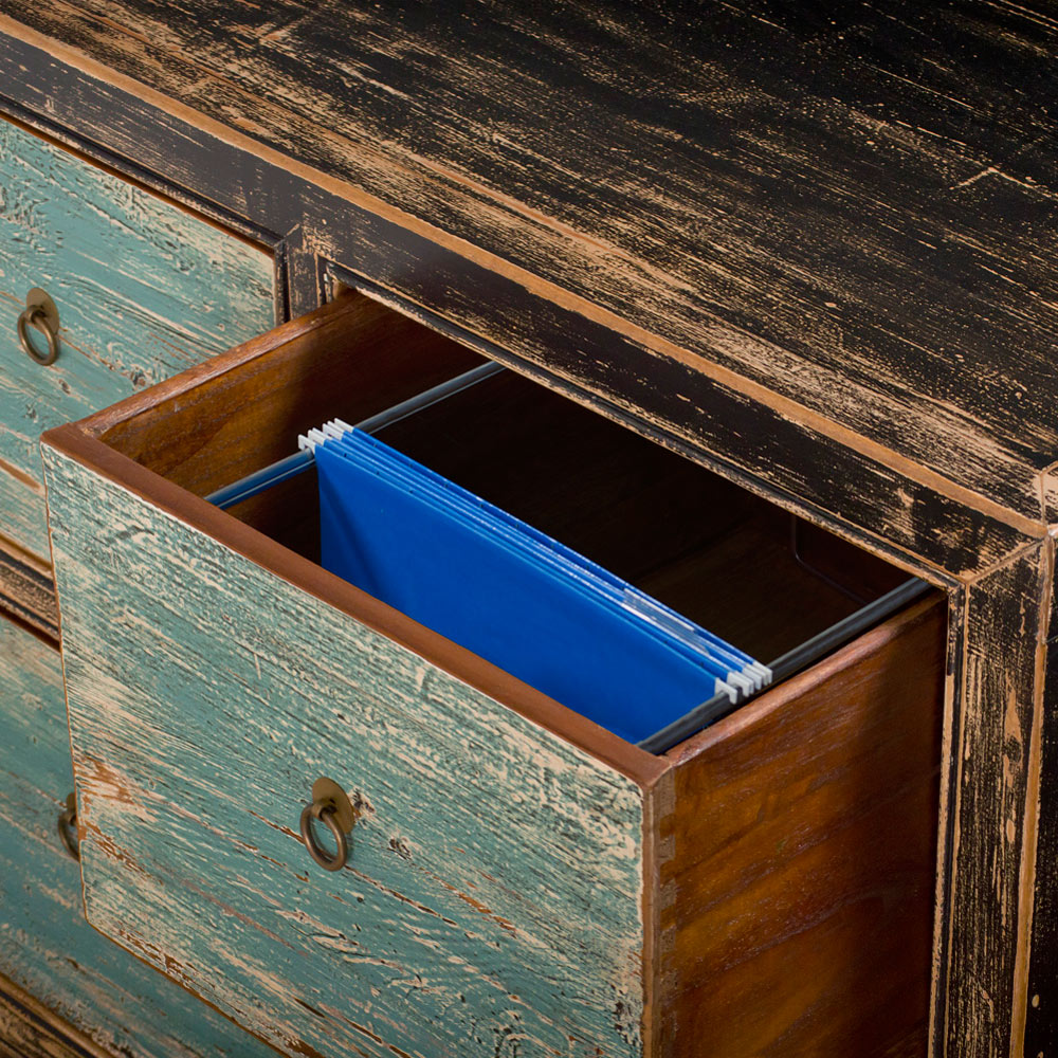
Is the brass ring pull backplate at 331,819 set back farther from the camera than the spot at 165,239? no
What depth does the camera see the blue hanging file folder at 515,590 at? 168 cm
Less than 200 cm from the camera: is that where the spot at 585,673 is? yes
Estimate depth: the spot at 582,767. 146 cm
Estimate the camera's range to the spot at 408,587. 176 cm
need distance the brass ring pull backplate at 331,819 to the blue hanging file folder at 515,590 17 cm
